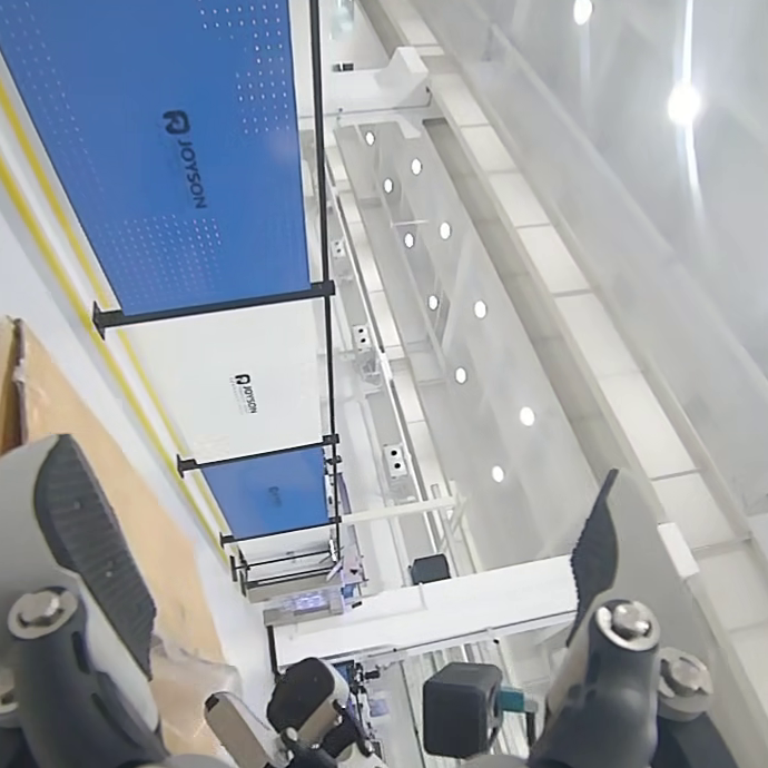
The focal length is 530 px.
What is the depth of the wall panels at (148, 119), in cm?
188.9
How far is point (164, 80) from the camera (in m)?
1.764
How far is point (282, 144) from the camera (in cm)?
202.7
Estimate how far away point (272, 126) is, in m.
1.958
